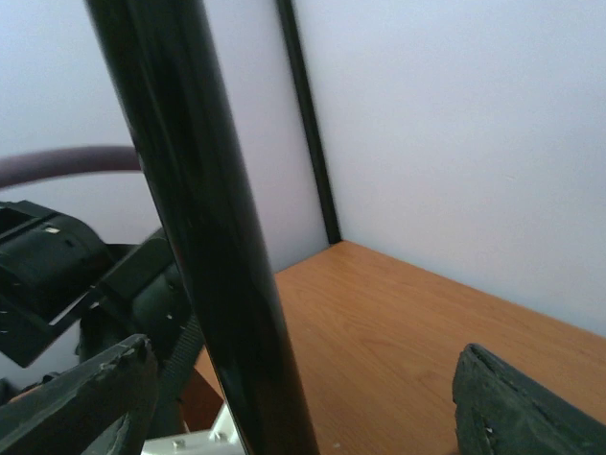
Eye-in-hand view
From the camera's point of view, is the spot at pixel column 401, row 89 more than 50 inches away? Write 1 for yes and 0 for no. 0
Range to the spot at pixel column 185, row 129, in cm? 6.9
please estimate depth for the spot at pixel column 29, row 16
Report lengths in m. 0.582
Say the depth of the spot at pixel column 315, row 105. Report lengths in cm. 83.3
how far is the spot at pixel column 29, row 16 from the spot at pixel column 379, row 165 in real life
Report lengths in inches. 24.9
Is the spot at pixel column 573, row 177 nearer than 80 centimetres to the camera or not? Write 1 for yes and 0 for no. 1
